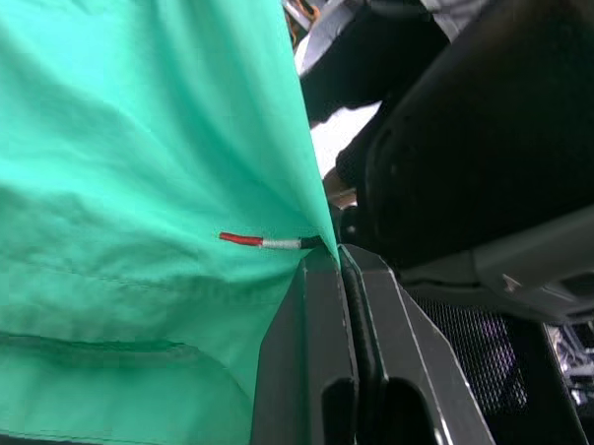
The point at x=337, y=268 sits 81 millimeters from the camera.
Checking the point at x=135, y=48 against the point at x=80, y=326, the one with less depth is the point at x=80, y=326.
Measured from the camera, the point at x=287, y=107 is 90 millimeters away.
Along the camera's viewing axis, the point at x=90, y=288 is 98 millimeters out.
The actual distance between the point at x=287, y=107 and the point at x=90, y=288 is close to 68 millimeters.
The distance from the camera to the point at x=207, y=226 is 108 millimeters.
